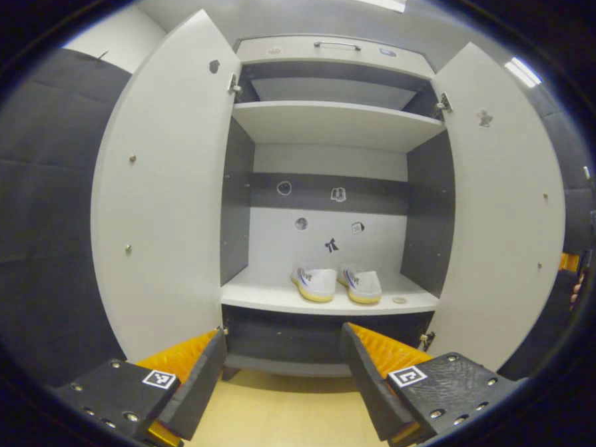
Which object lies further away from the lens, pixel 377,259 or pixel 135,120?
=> pixel 377,259
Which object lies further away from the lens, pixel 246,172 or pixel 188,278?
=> pixel 246,172
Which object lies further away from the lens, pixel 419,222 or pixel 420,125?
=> pixel 419,222
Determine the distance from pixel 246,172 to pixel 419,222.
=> 53.1 centimeters
